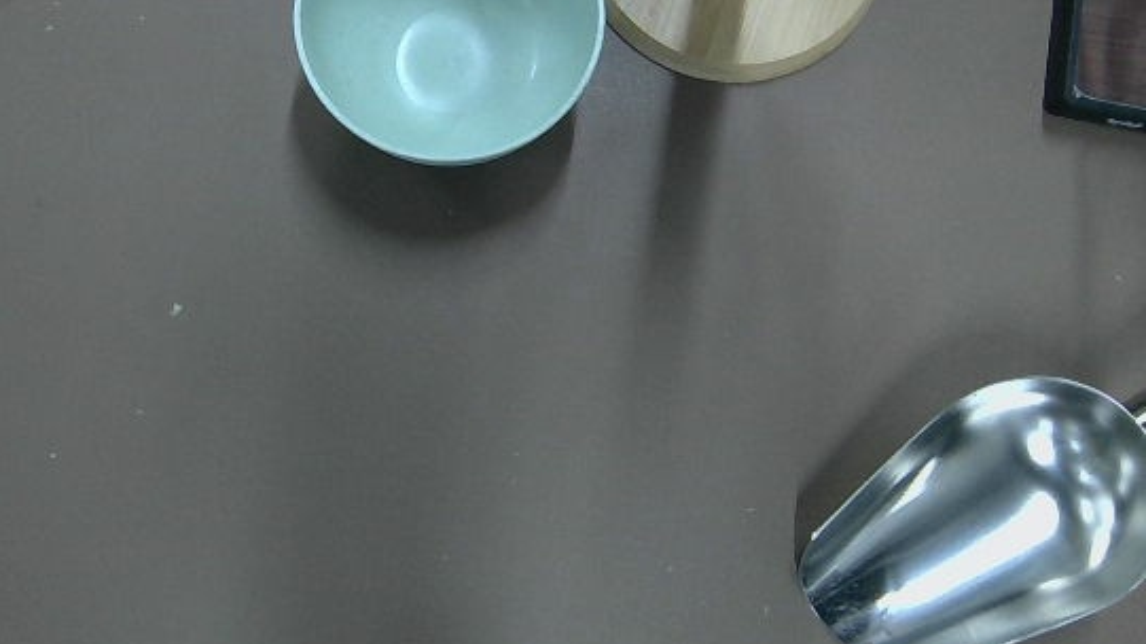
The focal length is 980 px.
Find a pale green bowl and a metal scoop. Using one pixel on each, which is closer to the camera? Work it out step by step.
Pale green bowl: pixel (448, 1), depth ~ 47.0 cm
Metal scoop: pixel (998, 530), depth ~ 41.3 cm
Compare the depths: 41.3 < 47.0
Closer to the camera: metal scoop
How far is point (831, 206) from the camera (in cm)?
46.0
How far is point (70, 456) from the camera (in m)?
0.441
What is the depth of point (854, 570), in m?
0.418
